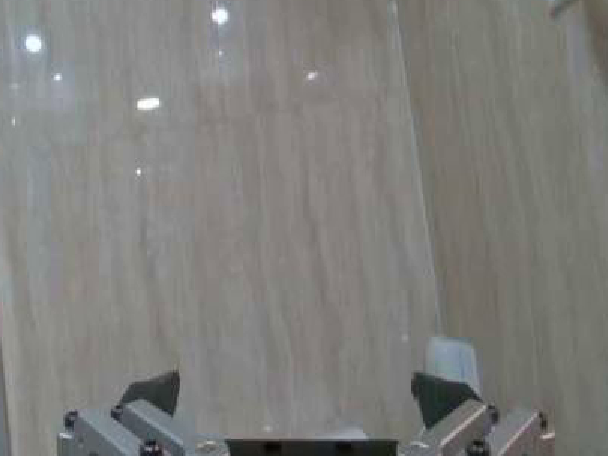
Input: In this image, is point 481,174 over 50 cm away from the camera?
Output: Yes
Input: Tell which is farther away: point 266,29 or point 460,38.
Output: Looks like point 266,29.
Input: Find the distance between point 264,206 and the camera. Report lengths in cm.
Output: About 123.8 cm.
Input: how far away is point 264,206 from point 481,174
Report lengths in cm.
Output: About 51.0 cm.
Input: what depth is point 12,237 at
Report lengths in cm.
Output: It's roughly 110.7 cm from the lens.
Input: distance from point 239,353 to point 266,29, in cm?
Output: 63.1 cm
